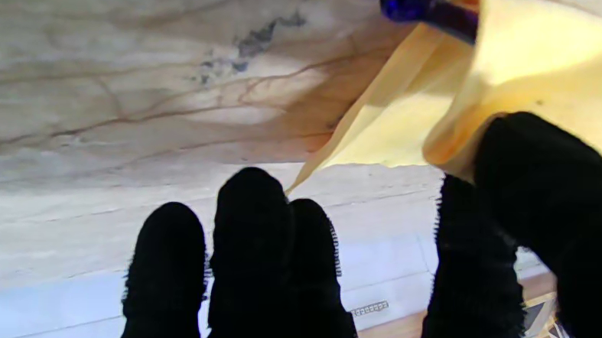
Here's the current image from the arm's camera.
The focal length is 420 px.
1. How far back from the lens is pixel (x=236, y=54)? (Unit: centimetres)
10.0cm from the camera.
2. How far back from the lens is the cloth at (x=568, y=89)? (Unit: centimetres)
It's roughly 9.8cm from the lens.
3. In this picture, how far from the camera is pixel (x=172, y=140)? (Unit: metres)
About 0.138m.
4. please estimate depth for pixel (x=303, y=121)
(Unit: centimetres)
14.3cm or so.
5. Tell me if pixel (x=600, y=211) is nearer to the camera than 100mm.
Yes
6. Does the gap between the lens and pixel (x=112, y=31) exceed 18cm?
No
